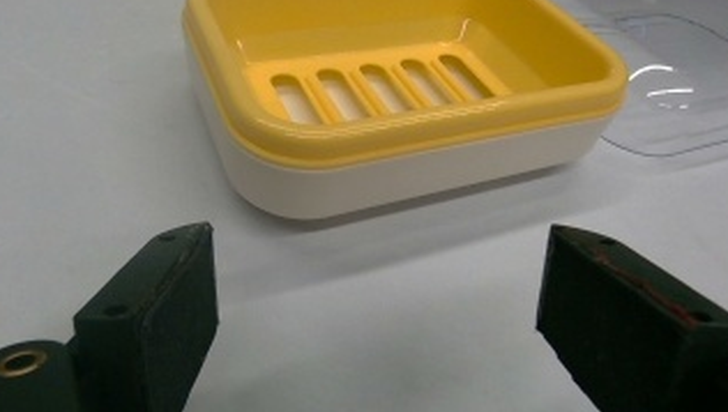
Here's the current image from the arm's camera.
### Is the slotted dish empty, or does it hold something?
The slotted dish is empty.

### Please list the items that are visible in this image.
A yellow and white soap dish, a clear plastic object and two dark gripper jaws are visible.

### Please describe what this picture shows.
The picture shows a yellow and white soap dish on a pale surface, with a transparent plastic item behind it to the right and dark gripper jaws in the foreground.

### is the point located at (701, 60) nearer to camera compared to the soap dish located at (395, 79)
No

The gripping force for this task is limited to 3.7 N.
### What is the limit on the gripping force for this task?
The gripping force is limited to 3.7 N.

